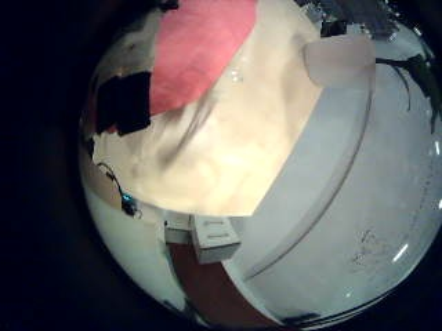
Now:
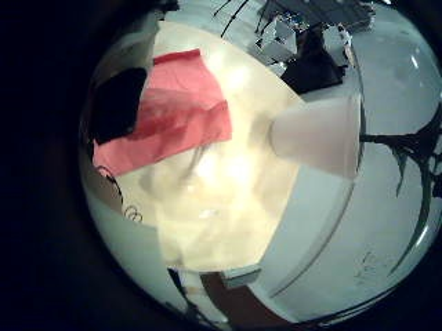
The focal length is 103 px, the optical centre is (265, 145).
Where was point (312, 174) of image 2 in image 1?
[316, 138]
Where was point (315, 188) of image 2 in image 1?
[318, 151]
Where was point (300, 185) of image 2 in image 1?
[302, 148]
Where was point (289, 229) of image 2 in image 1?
[282, 194]
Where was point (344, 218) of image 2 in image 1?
[345, 186]
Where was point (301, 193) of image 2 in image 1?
[302, 156]
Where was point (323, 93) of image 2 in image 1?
hidden
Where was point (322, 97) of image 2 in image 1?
hidden
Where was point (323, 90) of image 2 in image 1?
hidden
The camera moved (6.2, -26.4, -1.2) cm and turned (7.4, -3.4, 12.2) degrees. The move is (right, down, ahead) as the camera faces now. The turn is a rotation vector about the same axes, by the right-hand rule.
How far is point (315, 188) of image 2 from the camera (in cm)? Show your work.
Same point in image 1: (318, 151)
Lens distortion: too large to triangulate
Depth ≈ 67.4 cm
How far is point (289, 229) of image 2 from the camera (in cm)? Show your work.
Same point in image 1: (282, 194)
Lens distortion: too large to triangulate
Depth ≈ 69.4 cm
